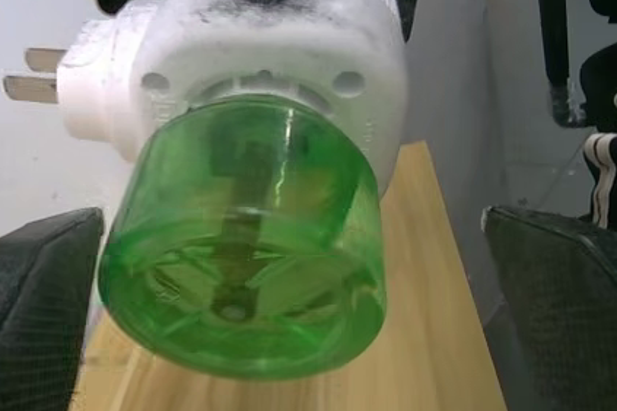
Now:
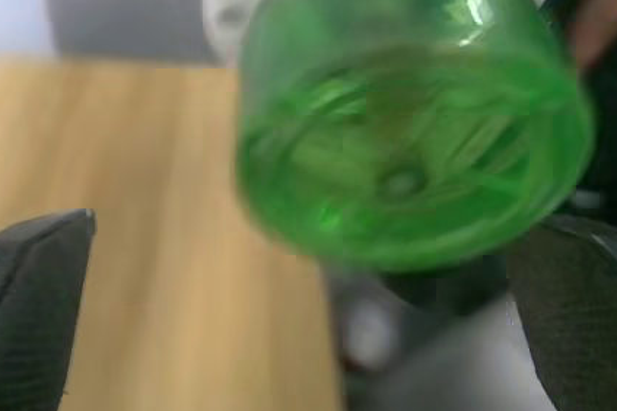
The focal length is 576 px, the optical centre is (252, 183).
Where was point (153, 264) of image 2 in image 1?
hidden
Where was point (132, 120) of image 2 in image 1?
hidden
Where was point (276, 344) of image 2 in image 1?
out of view
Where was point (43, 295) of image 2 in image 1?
on the gripper
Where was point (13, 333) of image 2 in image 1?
on the gripper
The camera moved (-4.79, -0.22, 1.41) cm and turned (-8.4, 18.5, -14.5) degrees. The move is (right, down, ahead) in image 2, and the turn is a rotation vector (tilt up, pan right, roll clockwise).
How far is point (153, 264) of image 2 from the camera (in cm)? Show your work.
Same point in image 1: hidden, so can't triangulate
Depth by eye ≈ 35.1 cm
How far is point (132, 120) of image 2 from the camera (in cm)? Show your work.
Same point in image 1: hidden, so can't triangulate
Depth by eye ≈ 47.3 cm
